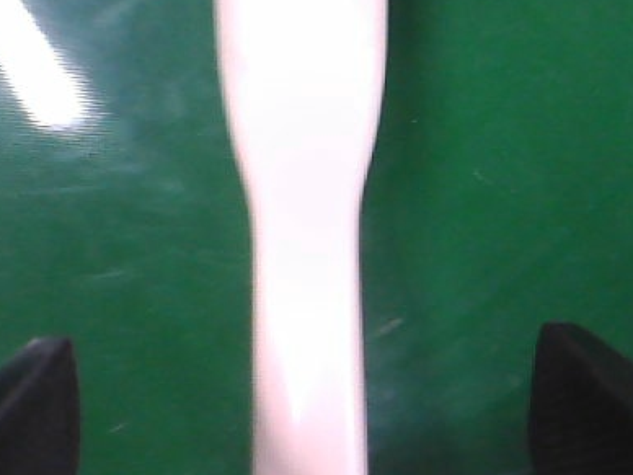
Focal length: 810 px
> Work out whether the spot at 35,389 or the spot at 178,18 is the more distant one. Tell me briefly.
the spot at 178,18
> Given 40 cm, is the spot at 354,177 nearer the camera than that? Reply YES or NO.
YES
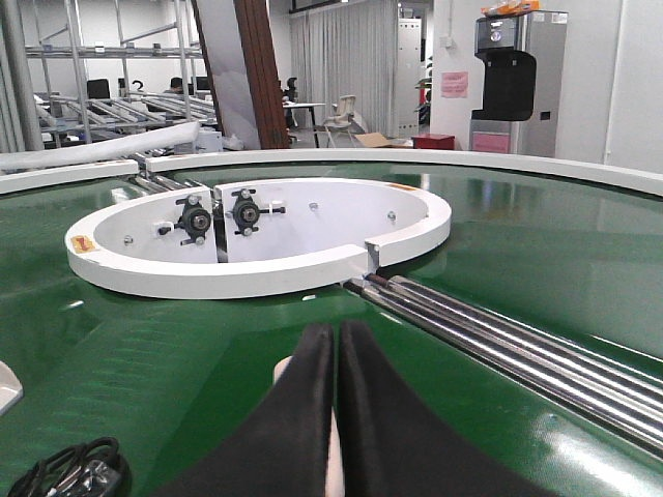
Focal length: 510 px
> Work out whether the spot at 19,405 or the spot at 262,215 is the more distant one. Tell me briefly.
the spot at 262,215
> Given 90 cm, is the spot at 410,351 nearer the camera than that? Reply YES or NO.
YES
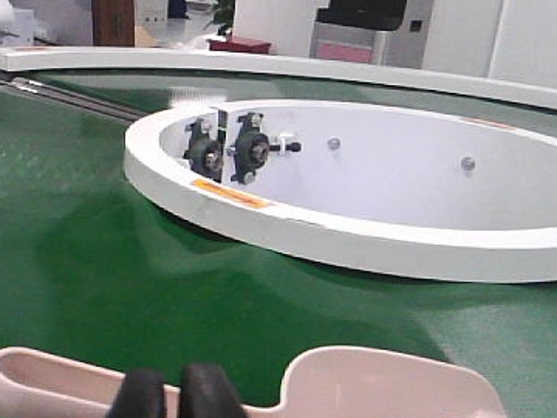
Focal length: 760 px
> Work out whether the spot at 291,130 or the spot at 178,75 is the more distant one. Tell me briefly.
the spot at 178,75
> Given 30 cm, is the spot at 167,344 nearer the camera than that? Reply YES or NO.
NO
